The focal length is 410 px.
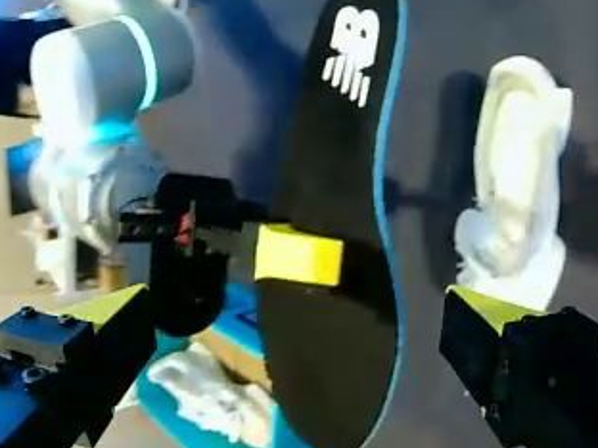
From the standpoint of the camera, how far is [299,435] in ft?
0.687

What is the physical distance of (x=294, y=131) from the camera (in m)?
0.209

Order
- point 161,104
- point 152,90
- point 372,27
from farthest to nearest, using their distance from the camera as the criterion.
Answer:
point 161,104 > point 152,90 > point 372,27

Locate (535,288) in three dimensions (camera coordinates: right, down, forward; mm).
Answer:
(230, 74, 350)

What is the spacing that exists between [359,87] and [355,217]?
6.1cm

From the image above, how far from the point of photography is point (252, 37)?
64.4cm

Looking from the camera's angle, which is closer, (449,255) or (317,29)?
(317,29)

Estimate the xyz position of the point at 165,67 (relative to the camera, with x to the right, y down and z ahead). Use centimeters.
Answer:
(-12.6, -14.2, 34.4)

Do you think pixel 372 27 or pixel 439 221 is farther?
pixel 439 221

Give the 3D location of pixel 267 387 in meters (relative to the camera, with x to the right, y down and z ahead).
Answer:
(-0.054, 0.292, 0.676)

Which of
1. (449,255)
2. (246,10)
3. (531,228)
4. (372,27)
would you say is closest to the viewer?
(372,27)

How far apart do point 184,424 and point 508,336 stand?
758 mm

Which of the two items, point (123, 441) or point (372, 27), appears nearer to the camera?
point (372, 27)

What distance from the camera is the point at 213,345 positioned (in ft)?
2.517

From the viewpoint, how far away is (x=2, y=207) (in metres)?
1.868

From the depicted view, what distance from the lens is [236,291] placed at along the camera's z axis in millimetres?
675

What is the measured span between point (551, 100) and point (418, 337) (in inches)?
12.98

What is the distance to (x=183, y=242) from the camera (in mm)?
230

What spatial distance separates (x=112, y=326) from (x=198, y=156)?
27.86 inches

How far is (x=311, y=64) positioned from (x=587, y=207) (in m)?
0.344

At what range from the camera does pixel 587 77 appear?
33.3 centimetres

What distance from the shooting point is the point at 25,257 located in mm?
2067
